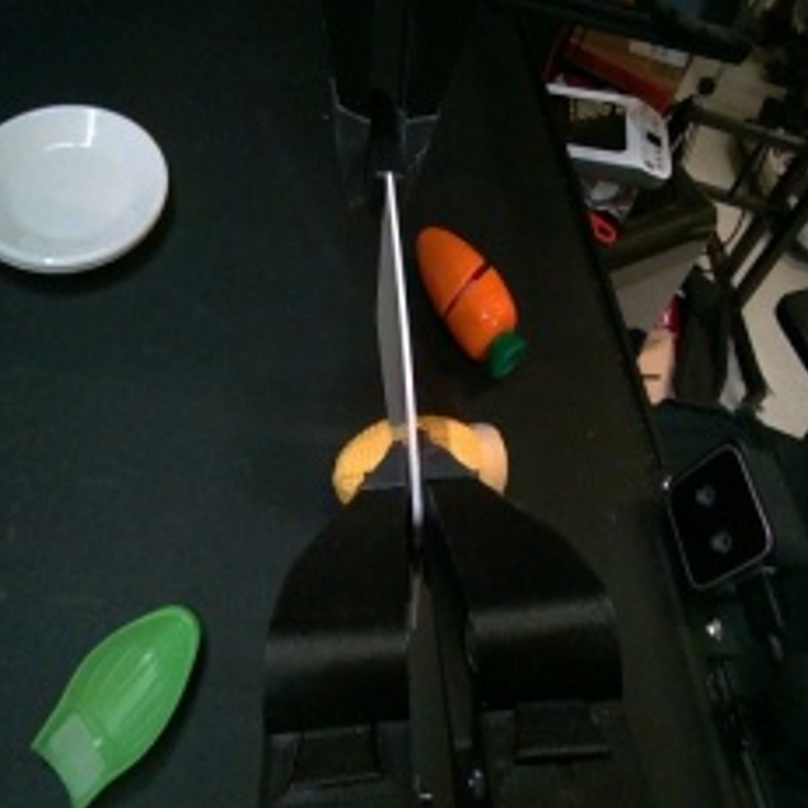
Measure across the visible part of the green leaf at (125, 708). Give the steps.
Actual span ≈ 3.5 cm
Edges: (74, 670), (158, 733)
Apparent span = √((158 − 74)² + (733 − 670)²) = 105 px
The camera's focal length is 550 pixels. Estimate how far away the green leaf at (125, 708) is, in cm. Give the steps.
Distance = focal length × actual span / apparent span = 550 × 3.5 / 105 = 18.3 cm
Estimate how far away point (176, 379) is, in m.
0.274
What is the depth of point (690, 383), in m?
1.326
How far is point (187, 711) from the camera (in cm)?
20.9
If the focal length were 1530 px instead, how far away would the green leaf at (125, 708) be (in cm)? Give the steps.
Distance = focal length × actual span / apparent span = 1530 × 3.5 / 105 = 51.0 cm
